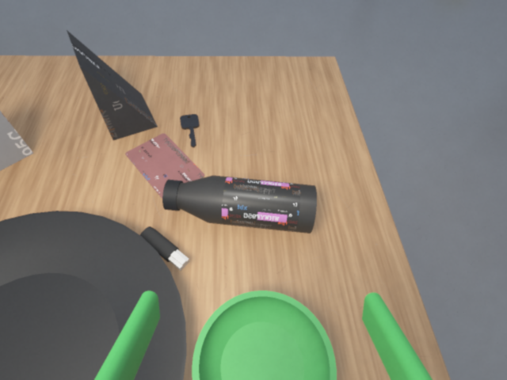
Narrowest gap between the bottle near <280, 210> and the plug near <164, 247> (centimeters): 2.1
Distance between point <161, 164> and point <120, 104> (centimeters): 7.8
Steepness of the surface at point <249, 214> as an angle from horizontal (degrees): 58
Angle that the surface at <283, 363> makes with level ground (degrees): 0
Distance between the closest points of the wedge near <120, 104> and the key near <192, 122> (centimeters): 2.8
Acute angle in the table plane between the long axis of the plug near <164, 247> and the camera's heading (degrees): 56
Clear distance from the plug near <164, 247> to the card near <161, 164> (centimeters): 3.7
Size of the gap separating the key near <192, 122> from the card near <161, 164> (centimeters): 1.2
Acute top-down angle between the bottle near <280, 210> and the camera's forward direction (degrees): 89
